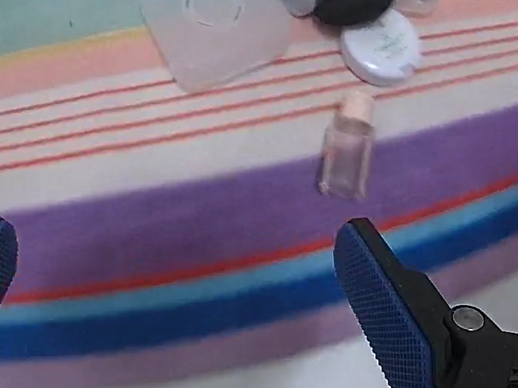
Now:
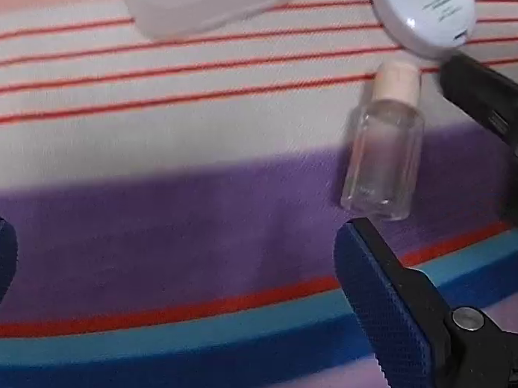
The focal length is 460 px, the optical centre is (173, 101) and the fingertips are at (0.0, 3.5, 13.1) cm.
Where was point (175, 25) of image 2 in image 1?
[203, 81]
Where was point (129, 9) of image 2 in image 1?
[171, 73]
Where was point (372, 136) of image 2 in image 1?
[340, 144]
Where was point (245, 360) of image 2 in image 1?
[263, 300]
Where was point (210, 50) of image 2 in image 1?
[227, 96]
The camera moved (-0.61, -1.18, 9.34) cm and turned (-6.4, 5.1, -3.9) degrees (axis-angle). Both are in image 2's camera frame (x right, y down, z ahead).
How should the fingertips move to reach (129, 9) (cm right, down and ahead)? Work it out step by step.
Match in image 1: (171, 73)
Lens distortion: too large to triangulate
Depth by eye ≈ 17.8 cm
Right of the camera = (x − centre x) × depth ÷ focal length = (129 − 173) × 17.8 ÷ 460 = -1.7 cm
Down from the camera = (y − centre y) × depth ÷ focal length = (9 − 101) × 17.8 ÷ 460 = -3.6 cm
From the fingertips = (right, down, depth) − fingertips = (-1.7, -3.6, 17.8) − (0.0, 3.5, 13.1) = (-1.7, -7.1, 4.7) cm
Would closing now pinch that exact spot? no
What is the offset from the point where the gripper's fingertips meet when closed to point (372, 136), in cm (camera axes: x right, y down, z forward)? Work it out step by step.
Match in image 1: (340, 144)
Lens distortion: large, but it has little effect on this depth
Corrected for the turn = (340, 144) rotated by (6.4, -5.1, 3.9) degrees = (293, 102)
Disparity in x = 293 − 372 = -79 px
Pixels from centre = 293 − 173 = 120 px
Depth = (focal length × move right − pixels from centre × move ahead) ÷ disparity = (460 × (-0.61) − 120 × 9.34) ÷ (-79) = (-280.6 − 1120.8) ÷ (-79) = -1401.4 ÷ (-79) = 17.7 cm
Right of the camera ≈ 8.2 cm
Down from the camera ≈ 1.4 cm
From the fingertips = (right, down, depth) − fingertips = (8.2, 1.4, 17.7) − (0.0, 3.5, 13.1) = (8.2, -2.1, 4.6) cm
Would closing now pinch that exact spot? no
